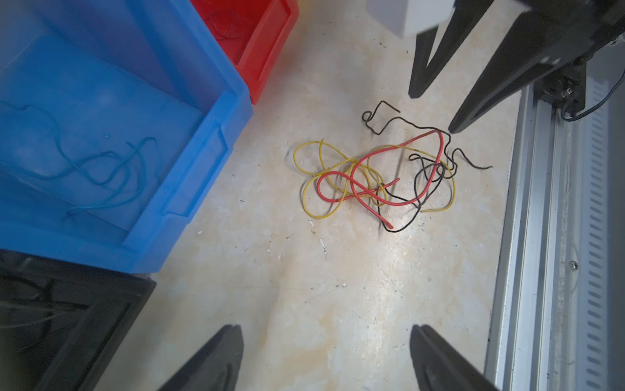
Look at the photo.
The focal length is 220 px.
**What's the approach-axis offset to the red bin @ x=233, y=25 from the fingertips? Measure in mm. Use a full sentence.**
Counting only the direction the gripper points, the red bin @ x=233, y=25 is ahead of the jaw tips by 242mm.

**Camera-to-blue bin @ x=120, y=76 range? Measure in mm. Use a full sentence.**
From where the picture was taken, the blue bin @ x=120, y=76 is about 213mm away.

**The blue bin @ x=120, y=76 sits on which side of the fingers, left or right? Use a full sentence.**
In this image, the blue bin @ x=120, y=76 sits on the gripper's left.

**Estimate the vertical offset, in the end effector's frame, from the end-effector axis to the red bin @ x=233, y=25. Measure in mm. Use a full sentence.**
In the tool frame, the vertical correction needed to align with the red bin @ x=233, y=25 is 148mm up.

